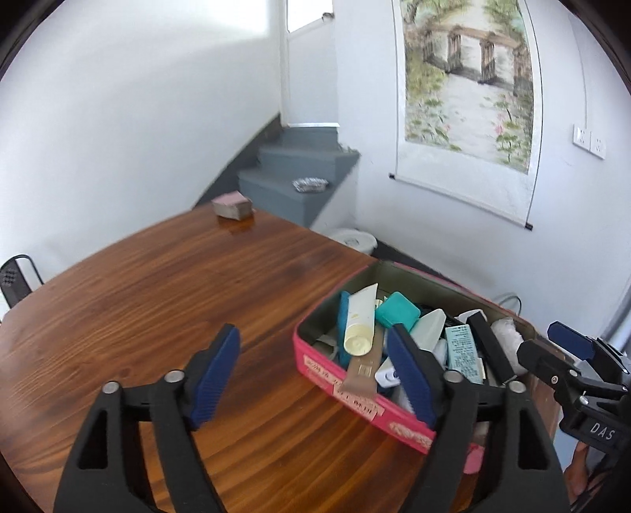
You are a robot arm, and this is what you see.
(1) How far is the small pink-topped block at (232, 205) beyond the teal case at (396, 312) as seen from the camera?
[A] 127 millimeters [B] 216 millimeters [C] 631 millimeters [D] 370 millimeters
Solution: [D] 370 millimeters
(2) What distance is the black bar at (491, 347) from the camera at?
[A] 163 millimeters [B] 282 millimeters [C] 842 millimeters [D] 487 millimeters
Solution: [A] 163 millimeters
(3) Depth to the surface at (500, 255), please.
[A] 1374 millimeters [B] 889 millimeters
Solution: [B] 889 millimeters
